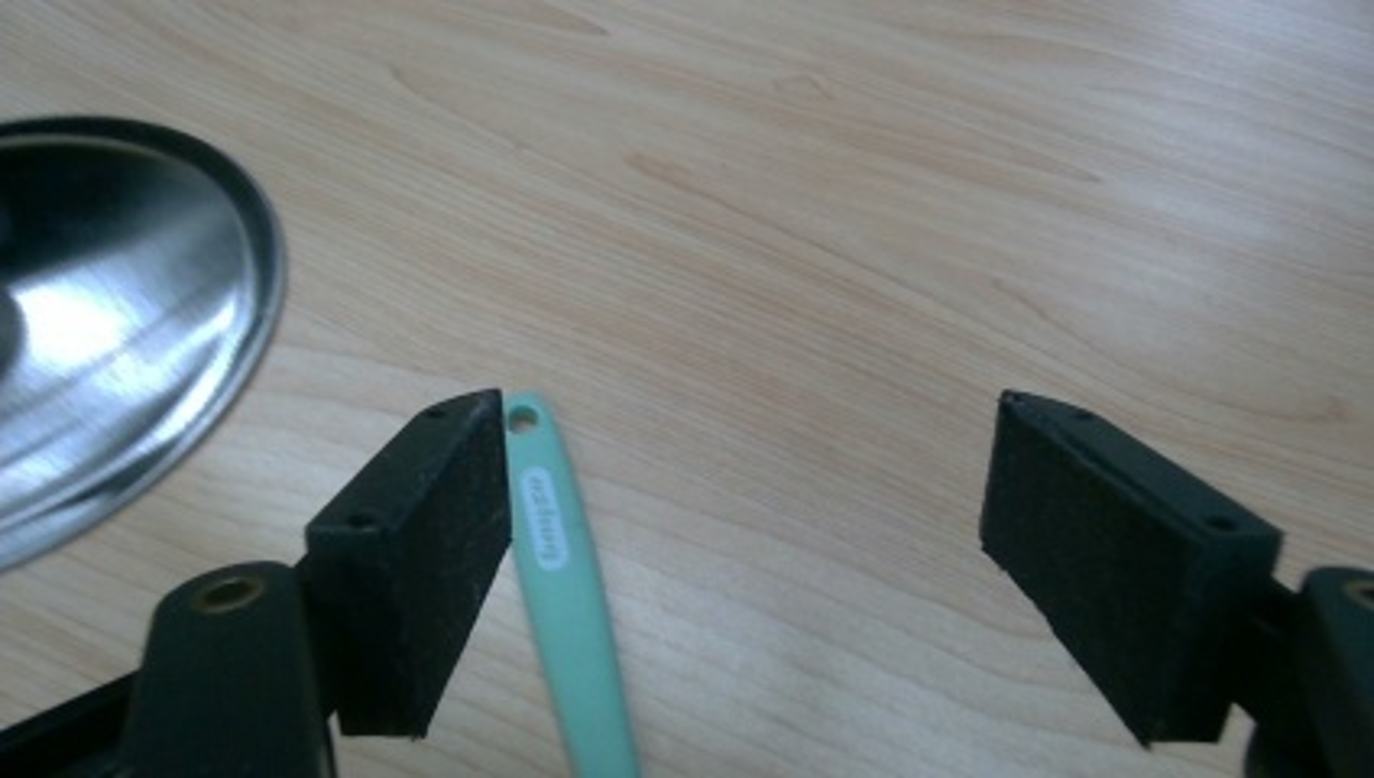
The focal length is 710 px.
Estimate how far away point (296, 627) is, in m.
0.058
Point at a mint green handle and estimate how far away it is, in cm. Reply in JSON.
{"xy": [555, 552], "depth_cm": 15.4}
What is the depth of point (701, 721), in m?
0.147
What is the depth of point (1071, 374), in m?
0.193
